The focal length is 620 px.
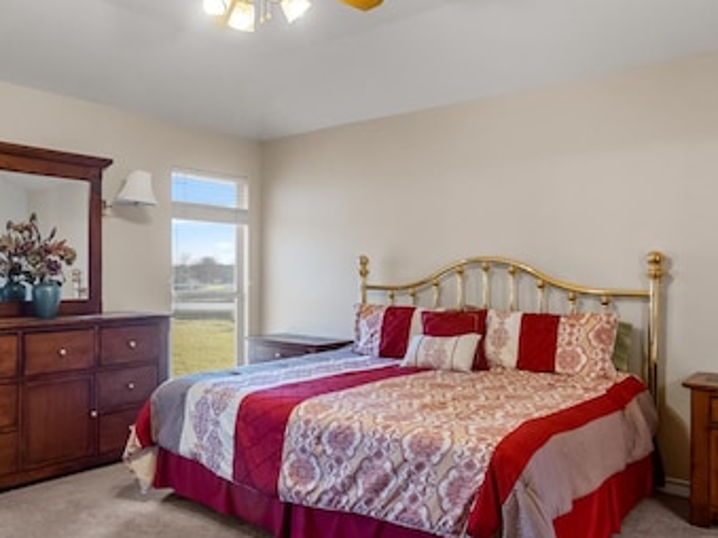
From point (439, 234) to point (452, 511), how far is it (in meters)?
2.82

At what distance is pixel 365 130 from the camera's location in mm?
5269

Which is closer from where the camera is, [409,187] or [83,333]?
[83,333]

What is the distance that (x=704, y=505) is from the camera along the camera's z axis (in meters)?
3.44

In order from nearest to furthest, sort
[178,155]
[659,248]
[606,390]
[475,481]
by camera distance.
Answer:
1. [475,481]
2. [606,390]
3. [659,248]
4. [178,155]

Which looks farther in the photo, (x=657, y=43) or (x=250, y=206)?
(x=250, y=206)

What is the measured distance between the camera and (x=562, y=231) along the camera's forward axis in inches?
174

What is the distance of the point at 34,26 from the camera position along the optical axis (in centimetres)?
339

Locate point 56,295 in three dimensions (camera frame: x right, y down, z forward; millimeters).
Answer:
(-1938, 168, 3711)

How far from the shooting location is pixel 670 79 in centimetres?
411

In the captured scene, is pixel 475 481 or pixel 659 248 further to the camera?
pixel 659 248

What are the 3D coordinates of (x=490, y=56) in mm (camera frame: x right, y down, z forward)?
(798, -1361, 4240)

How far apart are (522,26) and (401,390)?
2280 mm

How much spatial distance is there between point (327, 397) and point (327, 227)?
2.67 metres

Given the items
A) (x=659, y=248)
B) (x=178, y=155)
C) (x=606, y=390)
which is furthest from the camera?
(x=178, y=155)

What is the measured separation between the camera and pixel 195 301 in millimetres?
5294

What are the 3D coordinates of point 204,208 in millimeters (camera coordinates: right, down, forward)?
(-1363, -526, 5289)

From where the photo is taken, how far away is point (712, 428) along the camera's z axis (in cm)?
346

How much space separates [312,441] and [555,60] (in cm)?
291

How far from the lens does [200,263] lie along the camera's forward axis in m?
5.33

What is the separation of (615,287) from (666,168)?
2.48ft

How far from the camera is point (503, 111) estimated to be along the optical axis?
4645 mm

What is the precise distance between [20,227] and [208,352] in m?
2.12
